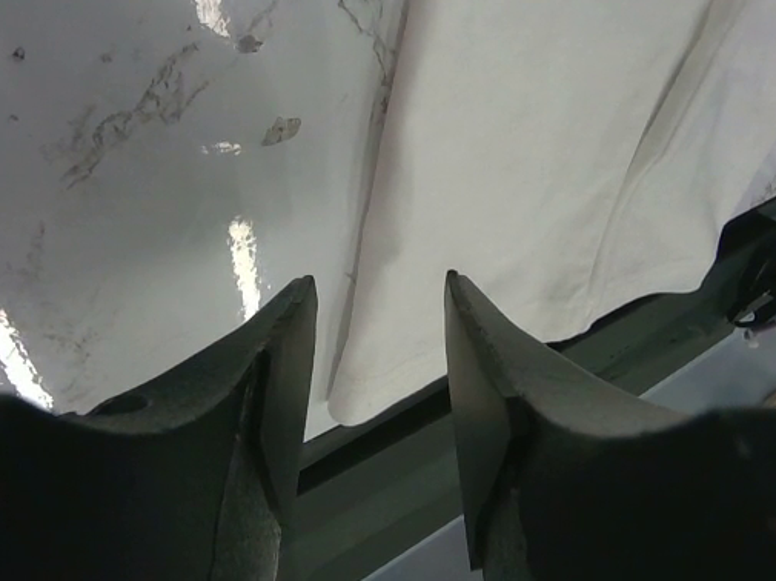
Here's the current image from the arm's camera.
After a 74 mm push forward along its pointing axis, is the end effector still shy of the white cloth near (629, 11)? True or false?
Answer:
true
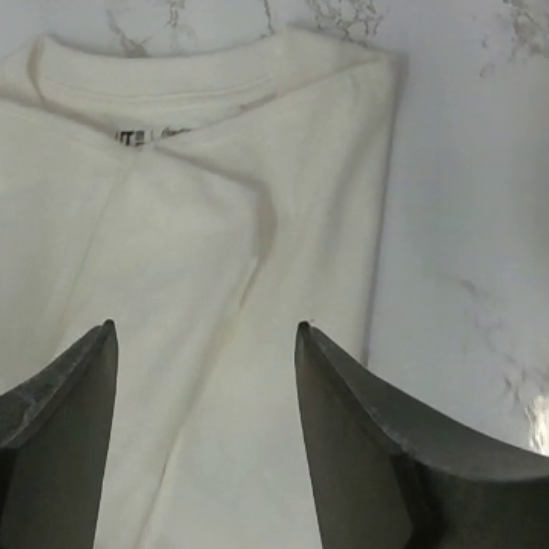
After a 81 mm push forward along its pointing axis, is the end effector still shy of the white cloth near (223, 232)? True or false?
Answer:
true
